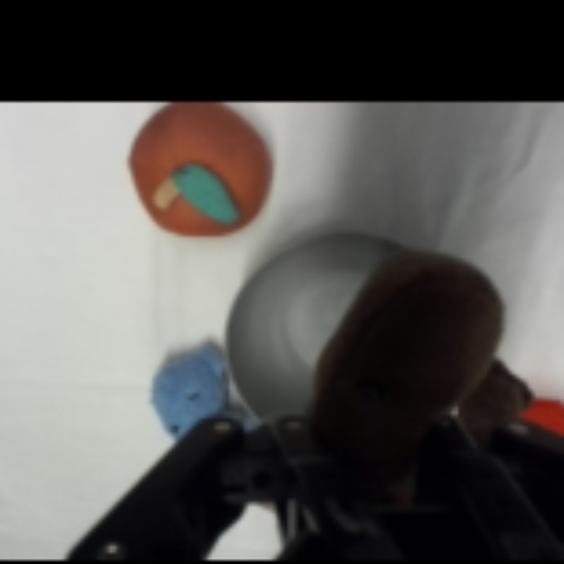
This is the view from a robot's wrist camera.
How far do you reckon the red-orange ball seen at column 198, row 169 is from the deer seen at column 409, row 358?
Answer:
8.7 inches.
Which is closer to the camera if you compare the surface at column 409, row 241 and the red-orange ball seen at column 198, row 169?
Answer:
The red-orange ball seen at column 198, row 169.
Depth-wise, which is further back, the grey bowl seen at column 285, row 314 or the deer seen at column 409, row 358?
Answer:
The grey bowl.
